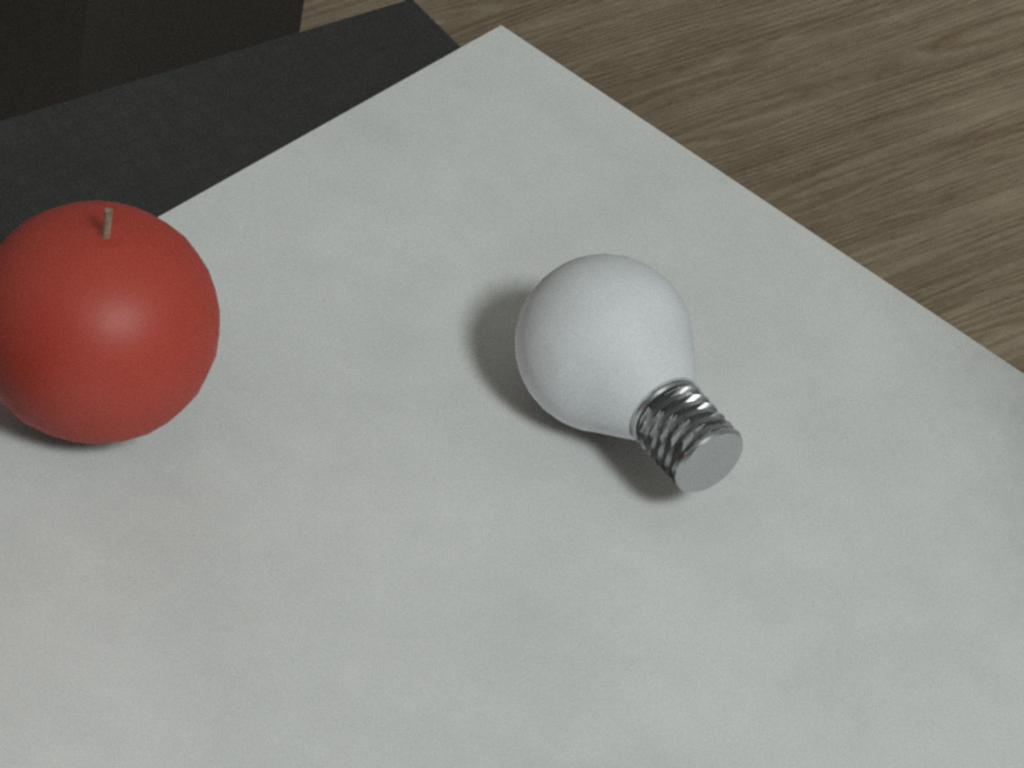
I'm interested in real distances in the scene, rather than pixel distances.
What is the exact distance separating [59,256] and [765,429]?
24.2 centimetres

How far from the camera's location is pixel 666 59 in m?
2.882

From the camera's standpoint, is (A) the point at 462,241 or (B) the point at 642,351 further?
(A) the point at 462,241

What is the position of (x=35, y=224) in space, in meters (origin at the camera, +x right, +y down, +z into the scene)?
(-0.143, -0.048, 1.101)

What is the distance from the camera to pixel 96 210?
110.4 cm

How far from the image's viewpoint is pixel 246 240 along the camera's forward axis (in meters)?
1.209

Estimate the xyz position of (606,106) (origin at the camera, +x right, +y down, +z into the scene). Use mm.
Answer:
(33, -98, 1293)

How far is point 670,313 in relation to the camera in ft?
3.736

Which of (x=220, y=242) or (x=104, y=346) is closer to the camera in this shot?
(x=104, y=346)

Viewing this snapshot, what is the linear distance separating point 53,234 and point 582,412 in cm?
17.4

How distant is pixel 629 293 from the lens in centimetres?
113.3

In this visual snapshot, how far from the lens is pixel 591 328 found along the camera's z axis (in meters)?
1.129

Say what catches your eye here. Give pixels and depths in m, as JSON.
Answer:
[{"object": "bulb", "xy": [624, 365], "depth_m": 1.127}]

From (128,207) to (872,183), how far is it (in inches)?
68.62

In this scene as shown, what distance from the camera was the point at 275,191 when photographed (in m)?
1.230

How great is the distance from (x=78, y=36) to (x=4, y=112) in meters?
0.155

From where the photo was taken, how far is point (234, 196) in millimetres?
1224

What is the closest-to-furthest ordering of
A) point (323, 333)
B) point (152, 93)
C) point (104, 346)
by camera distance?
point (104, 346) → point (323, 333) → point (152, 93)
